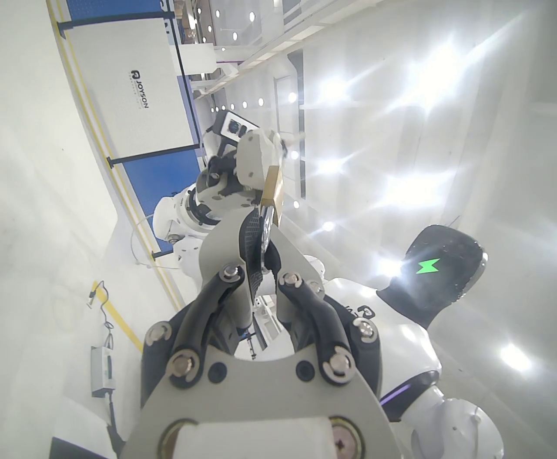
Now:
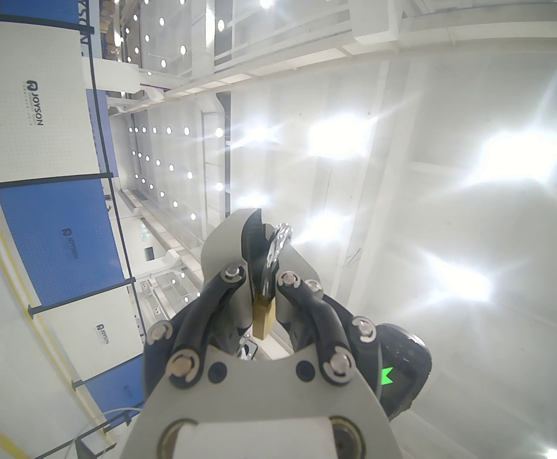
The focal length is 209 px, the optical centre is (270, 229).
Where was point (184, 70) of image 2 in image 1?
[255, 37]
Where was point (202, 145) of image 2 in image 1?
[276, 114]
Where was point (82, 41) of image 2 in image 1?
[166, 27]
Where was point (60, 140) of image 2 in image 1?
[162, 119]
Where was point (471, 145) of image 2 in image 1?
out of view
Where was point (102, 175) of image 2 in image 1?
[195, 146]
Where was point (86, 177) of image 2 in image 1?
[183, 149]
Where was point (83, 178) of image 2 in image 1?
[182, 151]
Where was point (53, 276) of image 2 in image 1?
hidden
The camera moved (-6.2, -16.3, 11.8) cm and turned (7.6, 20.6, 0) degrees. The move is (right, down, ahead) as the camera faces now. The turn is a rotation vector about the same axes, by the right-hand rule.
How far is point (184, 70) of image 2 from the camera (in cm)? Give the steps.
Same point in image 1: (255, 37)
Lens distortion: too large to triangulate
Estimated depth ≈ 663.6 cm
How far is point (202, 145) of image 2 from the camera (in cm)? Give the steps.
Same point in image 1: (276, 114)
Lens distortion: small
With the camera's turn undone = (276, 114) rotated by (-7.6, -20.6, 0) degrees = (200, 143)
Disparity in x = 200 − 202 = -2 px, too small to triangulate
Estimated depth ≈ 749.2 cm
